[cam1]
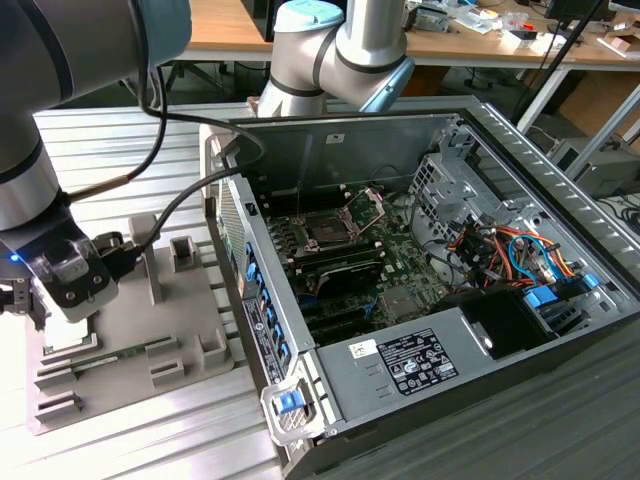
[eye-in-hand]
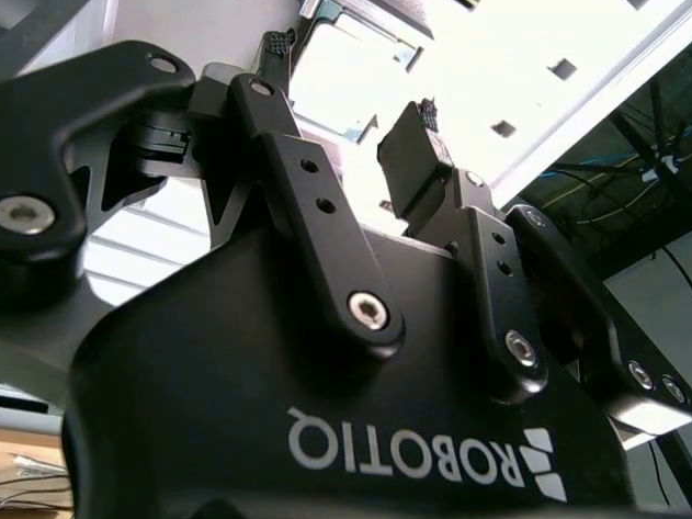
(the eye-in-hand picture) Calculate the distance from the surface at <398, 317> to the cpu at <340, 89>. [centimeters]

approx. 16.5 cm

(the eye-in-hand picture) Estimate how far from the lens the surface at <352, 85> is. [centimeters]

approx. 20.8 cm

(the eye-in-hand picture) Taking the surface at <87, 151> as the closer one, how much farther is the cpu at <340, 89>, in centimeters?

approx. 12.3 cm

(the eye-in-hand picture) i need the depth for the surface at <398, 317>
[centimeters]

approx. 7.3 cm

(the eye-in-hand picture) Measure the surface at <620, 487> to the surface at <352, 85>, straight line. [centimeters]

approx. 18.6 cm

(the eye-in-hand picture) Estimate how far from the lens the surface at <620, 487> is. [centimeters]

approx. 7.9 cm

